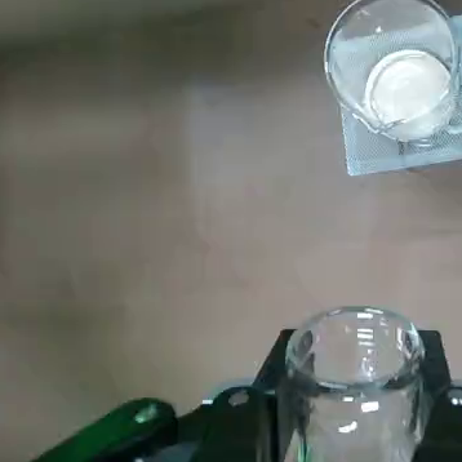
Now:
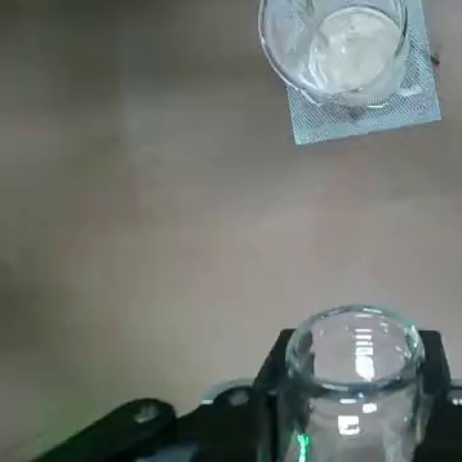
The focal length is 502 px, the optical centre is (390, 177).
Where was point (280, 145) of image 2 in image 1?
[333, 177]
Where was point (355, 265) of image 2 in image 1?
[399, 298]
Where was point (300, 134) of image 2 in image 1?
[352, 166]
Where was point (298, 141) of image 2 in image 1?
[351, 172]
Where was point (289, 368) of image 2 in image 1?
on the gripper
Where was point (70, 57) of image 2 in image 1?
[148, 96]
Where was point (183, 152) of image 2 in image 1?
[243, 185]
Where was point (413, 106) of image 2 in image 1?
out of view
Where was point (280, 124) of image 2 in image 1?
[333, 160]
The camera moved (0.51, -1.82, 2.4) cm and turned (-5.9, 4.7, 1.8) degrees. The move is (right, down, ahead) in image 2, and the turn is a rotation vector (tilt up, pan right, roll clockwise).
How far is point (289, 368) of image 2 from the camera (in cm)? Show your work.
In image 1: it moves with the camera, so can't triangulate
Estimated depth ≈ 12.4 cm
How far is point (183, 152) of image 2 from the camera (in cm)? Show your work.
In image 1: (243, 185)
Lens distortion: small
Corrected for the turn = (243, 185) rotated by (5.9, -4.7, -1.8) degrees = (196, 138)
Shift in y = 138 - 152 = -14 px
Pixels from centre = 138 - 177 = -39 px
Depth = (focal length · move down - pixels from centre · move ahead) / shift = (502 · (-1.82) - (-39) · 2.4) / (-14) = (-913.64 - (-93.6)) / (-14) = -820.04 / (-14) = 58.6 cm
